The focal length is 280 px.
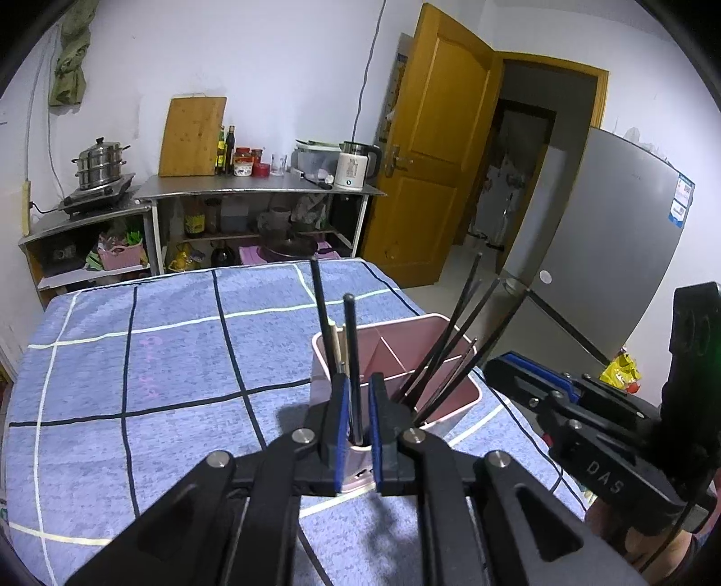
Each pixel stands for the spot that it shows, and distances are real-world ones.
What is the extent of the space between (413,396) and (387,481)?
167mm

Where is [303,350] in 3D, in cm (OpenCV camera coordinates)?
(-7.6, 5.9, 38.9)

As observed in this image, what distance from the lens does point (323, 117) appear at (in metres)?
1.330

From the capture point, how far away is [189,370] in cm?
30.8

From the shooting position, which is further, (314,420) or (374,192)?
(374,192)

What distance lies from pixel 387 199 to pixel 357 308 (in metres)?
1.173

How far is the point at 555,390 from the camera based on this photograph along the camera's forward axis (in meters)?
0.112

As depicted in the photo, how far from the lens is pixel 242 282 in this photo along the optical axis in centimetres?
47.8

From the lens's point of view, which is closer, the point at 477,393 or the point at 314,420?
the point at 314,420

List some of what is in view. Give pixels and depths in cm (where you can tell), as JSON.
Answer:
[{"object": "blue checked tablecloth", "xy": [171, 342], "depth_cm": 33.6}, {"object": "pink divided utensil holder", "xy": [455, 397]}, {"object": "black chopstick", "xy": [353, 360]}]

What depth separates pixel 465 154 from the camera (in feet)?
5.045

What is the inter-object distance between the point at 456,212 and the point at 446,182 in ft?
0.963

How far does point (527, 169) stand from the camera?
2.804 metres

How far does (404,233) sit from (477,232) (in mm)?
2256

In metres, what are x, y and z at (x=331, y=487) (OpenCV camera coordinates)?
(-0.007, 0.049, 0.064)

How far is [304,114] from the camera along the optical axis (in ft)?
4.160

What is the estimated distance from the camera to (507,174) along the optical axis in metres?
3.101

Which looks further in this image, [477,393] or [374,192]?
[374,192]
